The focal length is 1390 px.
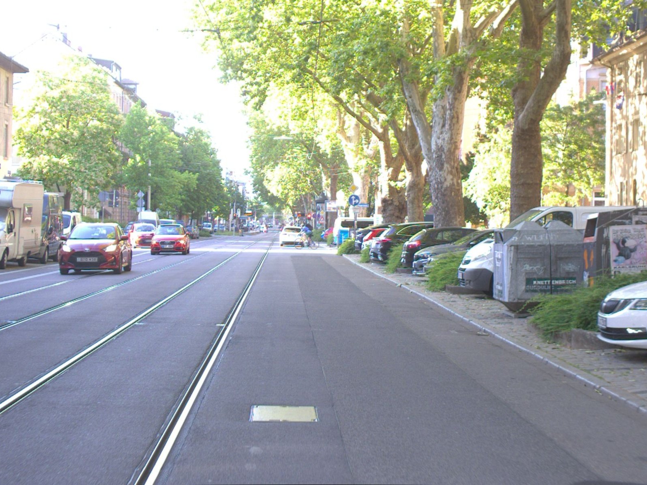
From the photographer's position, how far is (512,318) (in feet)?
74.9

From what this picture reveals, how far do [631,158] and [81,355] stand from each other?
58104mm

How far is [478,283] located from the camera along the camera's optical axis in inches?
1134

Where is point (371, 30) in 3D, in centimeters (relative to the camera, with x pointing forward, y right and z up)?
(5314, 183, 807)

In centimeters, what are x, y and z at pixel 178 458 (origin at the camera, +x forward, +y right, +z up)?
(886, -93, -137)

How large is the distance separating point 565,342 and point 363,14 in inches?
1593

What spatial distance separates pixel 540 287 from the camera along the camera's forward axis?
76.7 ft

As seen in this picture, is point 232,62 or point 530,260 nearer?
point 530,260

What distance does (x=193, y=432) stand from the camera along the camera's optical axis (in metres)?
9.92

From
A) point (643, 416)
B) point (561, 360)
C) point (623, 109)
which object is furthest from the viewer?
point (623, 109)

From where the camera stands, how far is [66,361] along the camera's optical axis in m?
14.5

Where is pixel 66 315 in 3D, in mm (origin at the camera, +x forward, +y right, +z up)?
(21202, -3942, -1115)

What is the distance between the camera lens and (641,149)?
2692 inches

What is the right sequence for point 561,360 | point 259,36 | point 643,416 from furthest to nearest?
point 259,36
point 561,360
point 643,416

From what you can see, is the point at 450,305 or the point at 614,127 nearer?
the point at 450,305

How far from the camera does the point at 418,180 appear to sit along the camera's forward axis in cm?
7149

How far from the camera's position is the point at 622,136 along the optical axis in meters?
72.1

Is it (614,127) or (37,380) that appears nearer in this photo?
(37,380)

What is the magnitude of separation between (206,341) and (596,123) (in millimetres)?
61273

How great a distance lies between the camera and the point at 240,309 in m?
23.4

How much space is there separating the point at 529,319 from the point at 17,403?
511 inches

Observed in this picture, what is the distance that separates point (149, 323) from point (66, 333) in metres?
2.22

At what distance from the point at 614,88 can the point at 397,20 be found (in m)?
33.6
